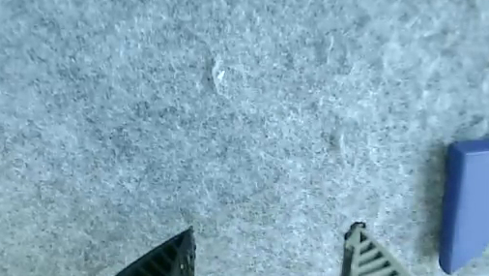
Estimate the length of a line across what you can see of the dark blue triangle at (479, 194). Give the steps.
Actual size ≈ 4.0 cm
Edges: (479, 139), (479, 256)
Size in pixels = 256 - 139 = 117 px
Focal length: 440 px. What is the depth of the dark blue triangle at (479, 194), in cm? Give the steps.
Depth = focal length × actual size / size in pixels = 440 × 4.0 / 117 = 15.0 cm
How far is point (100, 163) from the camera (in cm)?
14.8
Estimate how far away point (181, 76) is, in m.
0.14
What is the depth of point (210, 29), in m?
0.13
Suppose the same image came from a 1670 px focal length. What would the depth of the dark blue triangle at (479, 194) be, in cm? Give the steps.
Depth = focal length × actual size / size in pixels = 1670 × 4.0 / 117 = 57.1 cm
